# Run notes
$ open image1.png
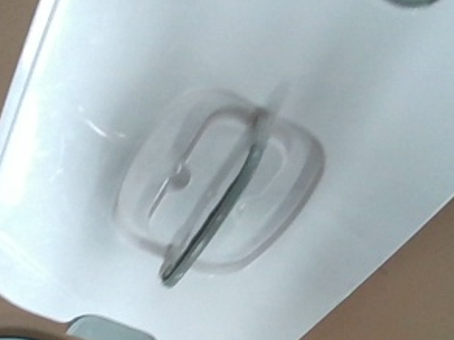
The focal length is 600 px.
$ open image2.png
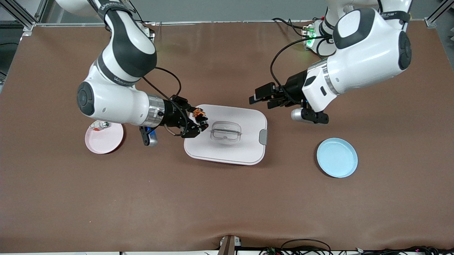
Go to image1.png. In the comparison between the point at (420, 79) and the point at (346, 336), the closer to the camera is the point at (420, 79).
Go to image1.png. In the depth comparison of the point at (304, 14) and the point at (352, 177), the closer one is the point at (304, 14).
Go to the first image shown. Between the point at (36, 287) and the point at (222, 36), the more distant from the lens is the point at (36, 287).
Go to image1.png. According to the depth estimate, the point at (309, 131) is 31 cm from the camera.
